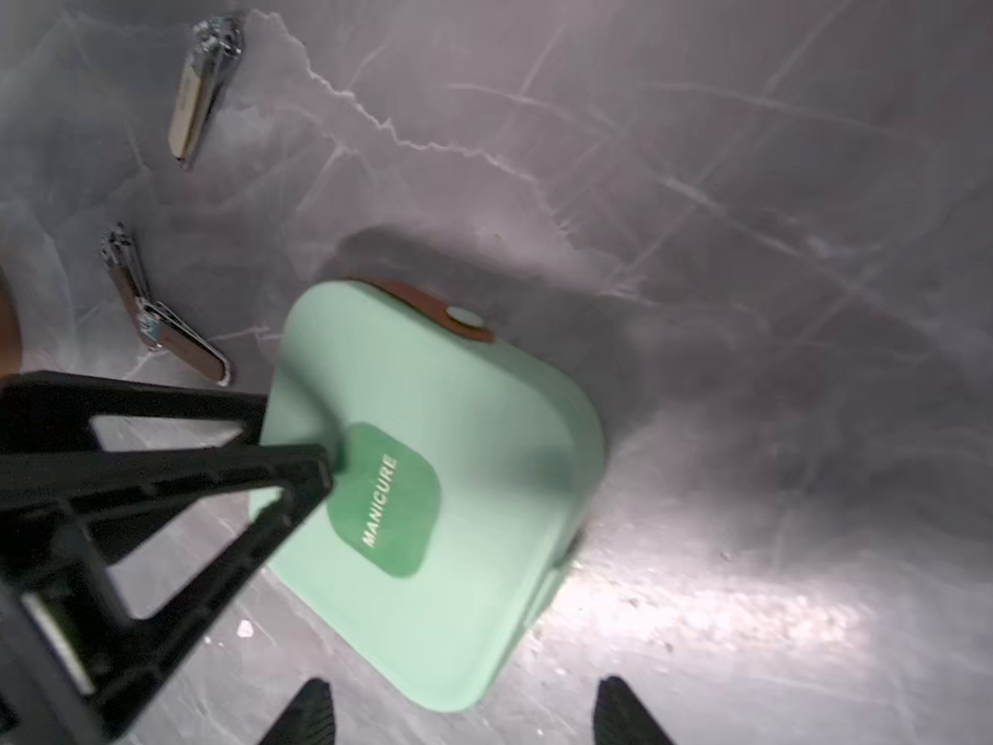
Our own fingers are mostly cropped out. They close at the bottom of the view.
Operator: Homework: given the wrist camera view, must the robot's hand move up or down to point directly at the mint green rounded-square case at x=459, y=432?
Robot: up
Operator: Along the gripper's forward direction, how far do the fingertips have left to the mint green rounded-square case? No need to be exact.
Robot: about 49 mm
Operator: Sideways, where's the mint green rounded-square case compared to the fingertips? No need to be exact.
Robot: 4 mm to the right
